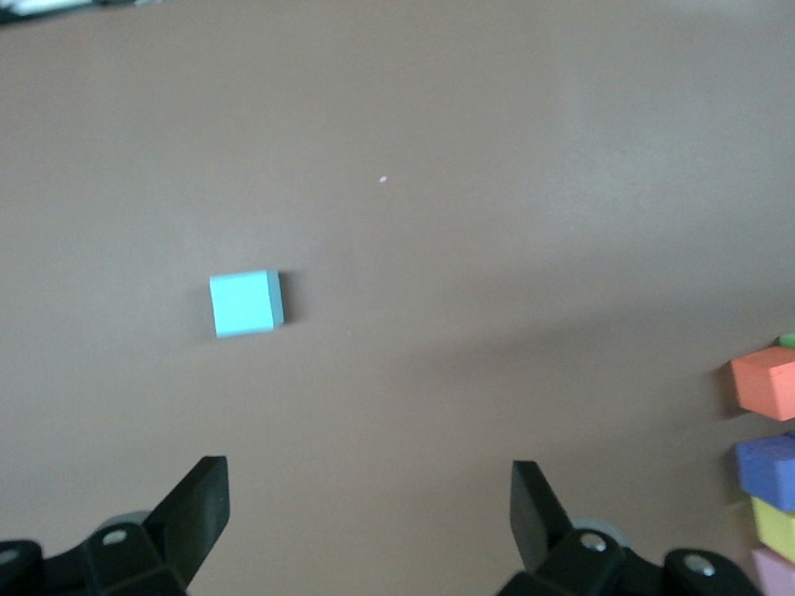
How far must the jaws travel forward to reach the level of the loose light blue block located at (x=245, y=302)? 33.1 centimeters
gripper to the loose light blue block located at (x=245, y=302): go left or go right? Left
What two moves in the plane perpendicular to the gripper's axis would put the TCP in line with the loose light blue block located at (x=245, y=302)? Left 15.0 centimeters and up 3.4 centimeters
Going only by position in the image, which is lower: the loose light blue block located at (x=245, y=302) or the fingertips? The fingertips
